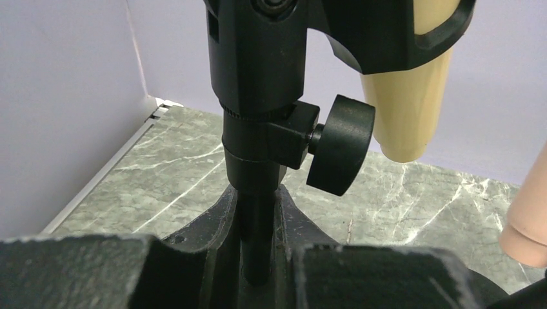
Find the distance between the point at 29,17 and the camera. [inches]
Looks like 9.4 in.
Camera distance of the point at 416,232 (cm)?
29.5 cm or so.
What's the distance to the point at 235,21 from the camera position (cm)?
Roughly 6.5 cm from the viewpoint.
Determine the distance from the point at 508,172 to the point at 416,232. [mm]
My estimate is 165 mm.
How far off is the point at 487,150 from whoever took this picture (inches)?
Approximately 13.3 in.
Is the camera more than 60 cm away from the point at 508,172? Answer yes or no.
No
